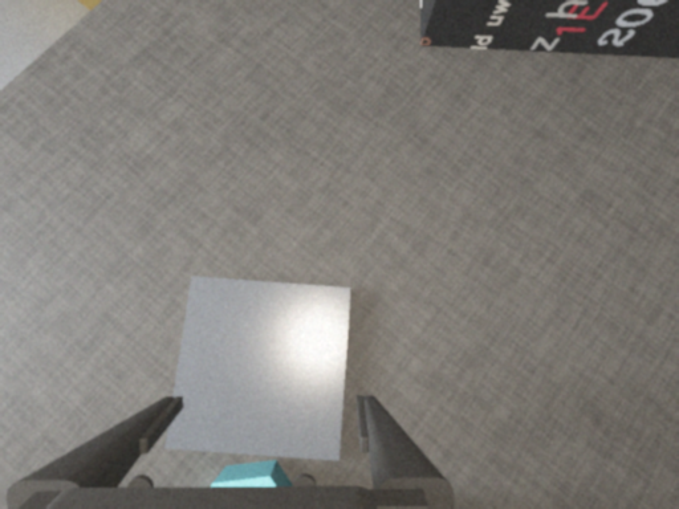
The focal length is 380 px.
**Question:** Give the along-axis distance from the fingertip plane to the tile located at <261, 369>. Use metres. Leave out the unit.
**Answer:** 0.035

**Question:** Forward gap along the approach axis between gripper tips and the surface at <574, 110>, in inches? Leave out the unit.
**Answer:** 3.4

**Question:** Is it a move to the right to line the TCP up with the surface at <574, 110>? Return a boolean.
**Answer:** True

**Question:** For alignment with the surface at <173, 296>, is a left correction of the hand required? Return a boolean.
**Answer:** True

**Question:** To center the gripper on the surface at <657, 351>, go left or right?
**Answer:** right

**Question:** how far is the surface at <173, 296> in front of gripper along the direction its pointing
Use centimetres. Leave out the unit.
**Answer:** 5.1

